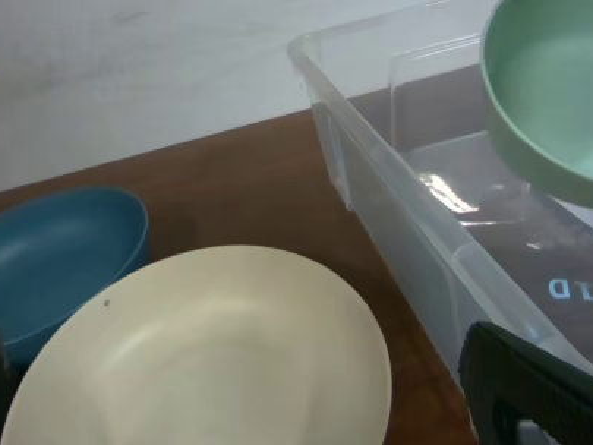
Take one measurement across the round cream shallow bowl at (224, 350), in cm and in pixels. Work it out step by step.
Physical size: about 19.5 cm
Opposite edges: (46, 345), (384, 345)
Size in pixels = 384 - 46 = 338 px
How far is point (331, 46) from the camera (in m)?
0.416
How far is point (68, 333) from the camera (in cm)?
29.4
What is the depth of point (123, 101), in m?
0.587
